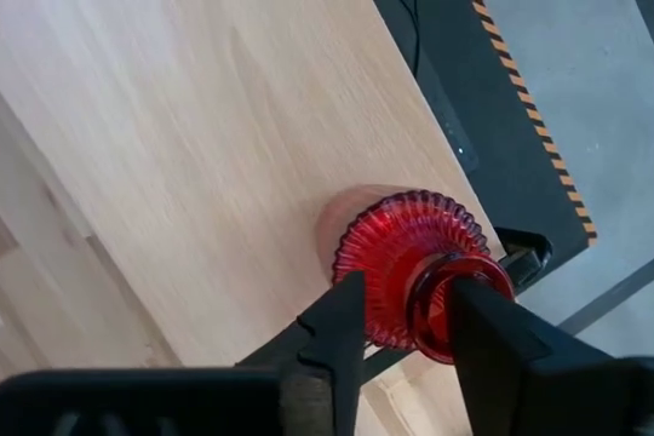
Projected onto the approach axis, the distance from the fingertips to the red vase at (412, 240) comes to 2.4 centimetres.
